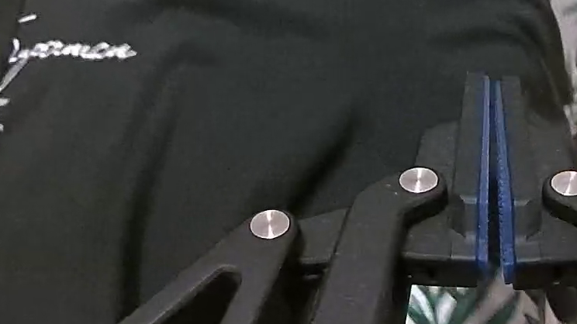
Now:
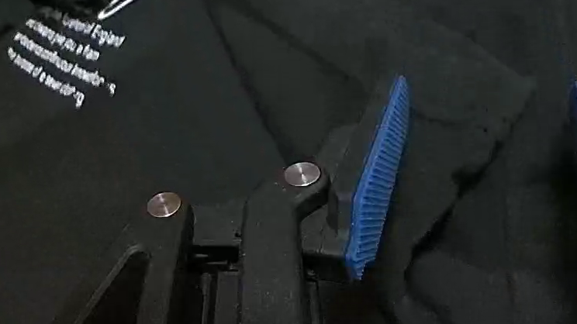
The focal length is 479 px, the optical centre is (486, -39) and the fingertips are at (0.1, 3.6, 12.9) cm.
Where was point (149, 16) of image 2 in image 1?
[23, 80]
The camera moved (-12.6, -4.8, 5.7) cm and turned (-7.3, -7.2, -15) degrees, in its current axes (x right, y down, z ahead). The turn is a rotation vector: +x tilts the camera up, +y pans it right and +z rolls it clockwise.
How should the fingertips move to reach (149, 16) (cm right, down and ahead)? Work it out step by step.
Same point in image 1: (23, 80)
Lens distortion: too large to triangulate
Depth by eye ≈ 15.8 cm
Right of the camera ≈ -13.7 cm
Down from the camera ≈ 2.2 cm
Offset = (right, down, depth) - fingertips = (-13.7, 2.2, 15.8) - (0.1, 3.6, 12.9) = (-13.8, -1.4, 2.9) cm
Between the fingers? no
